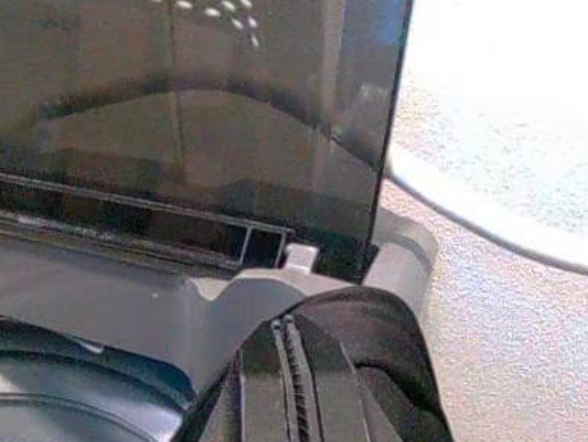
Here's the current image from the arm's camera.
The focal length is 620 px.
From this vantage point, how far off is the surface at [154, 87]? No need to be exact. 36 cm
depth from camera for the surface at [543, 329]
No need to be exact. 49 cm
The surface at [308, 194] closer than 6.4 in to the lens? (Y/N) N
